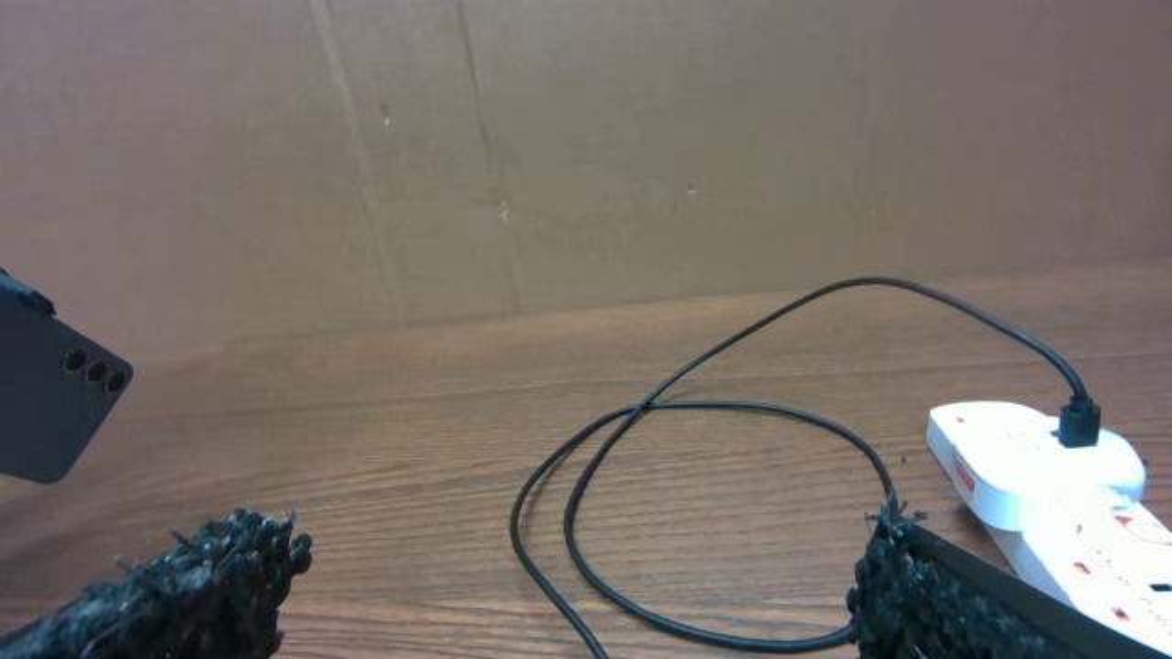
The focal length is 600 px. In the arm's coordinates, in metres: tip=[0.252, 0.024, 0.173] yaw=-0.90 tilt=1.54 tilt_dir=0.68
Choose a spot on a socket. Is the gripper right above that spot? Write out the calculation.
Socket: pixel (1000, 456)
Spot straight below the gripper: below the picture
Offset right in the picture ≈ 0.181 m
Offset up in the picture ≈ 0.157 m
Picture right, in the arm's axes = (cos(yaw), sin(yaw)) = (cos(-0.90), sin(-0.90)) = (0.622, -0.783)
Picture up, in the arm's axes = (-sin(yaw), cos(yaw)) = (0.783, 0.622)
Move = offset right × picture right + offset up × picture up = 0.181 × (0.622, -0.783) + 0.157 × (0.783, 0.622) = (0.236, -0.044) m
Target = tip + move = (0.252, 0.024) + (0.236, -0.044) = (0.488, -0.020) m
Length of the move = √(0.236² + (-0.044)²) = 0.240 m
Lined up (within 0.02 m)? 0.240 ≥ 0.02, so no
